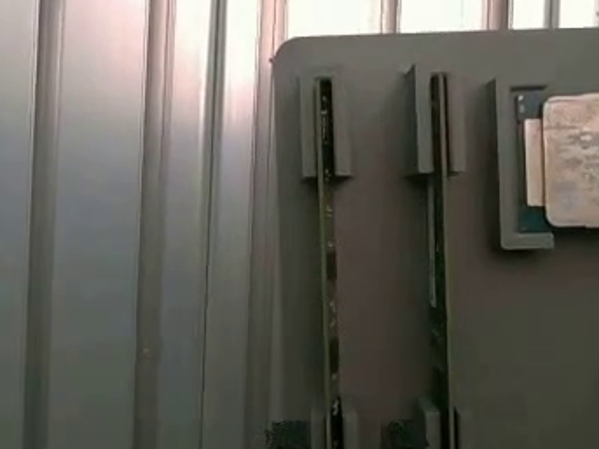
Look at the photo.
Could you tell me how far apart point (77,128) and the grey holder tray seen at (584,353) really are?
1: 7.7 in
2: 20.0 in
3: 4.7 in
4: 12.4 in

1: 7.7 in

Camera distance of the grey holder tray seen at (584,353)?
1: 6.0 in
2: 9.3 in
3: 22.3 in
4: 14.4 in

2: 9.3 in

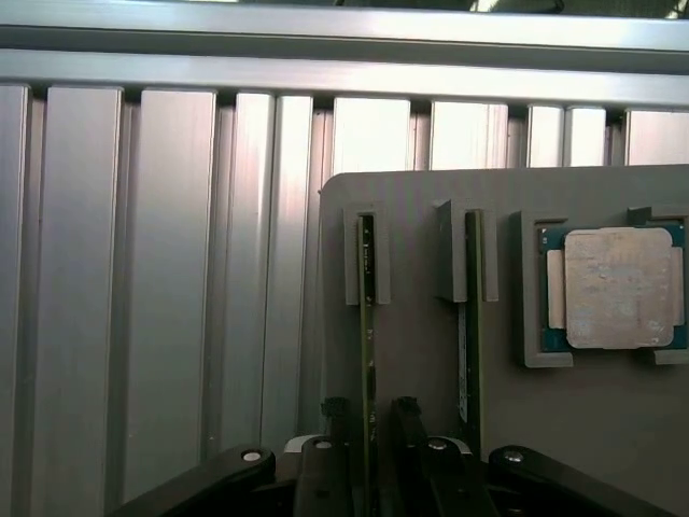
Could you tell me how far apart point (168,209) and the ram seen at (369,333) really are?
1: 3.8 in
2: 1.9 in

1: 3.8 in

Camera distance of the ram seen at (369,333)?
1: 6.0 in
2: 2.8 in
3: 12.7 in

1: 6.0 in

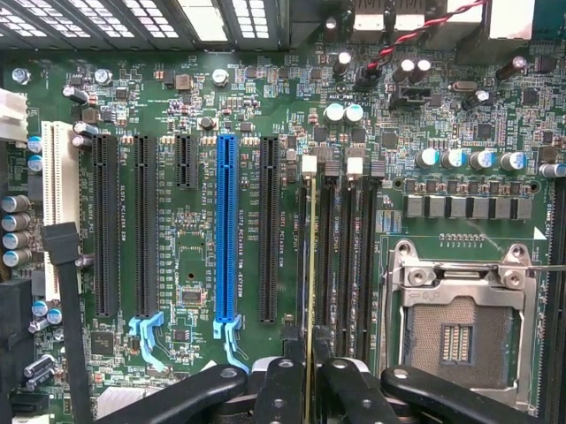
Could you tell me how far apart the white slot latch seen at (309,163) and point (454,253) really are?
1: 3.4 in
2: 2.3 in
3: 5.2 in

1: 3.4 in

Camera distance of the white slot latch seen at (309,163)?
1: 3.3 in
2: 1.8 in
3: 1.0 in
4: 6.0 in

4: 6.0 in

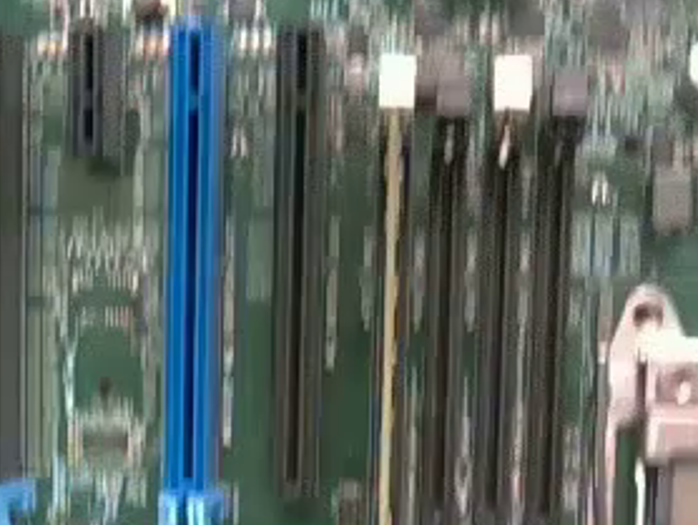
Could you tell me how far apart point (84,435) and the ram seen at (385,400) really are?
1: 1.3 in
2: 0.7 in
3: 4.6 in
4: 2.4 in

4: 2.4 in

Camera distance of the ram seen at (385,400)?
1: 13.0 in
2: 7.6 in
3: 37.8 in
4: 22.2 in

2: 7.6 in

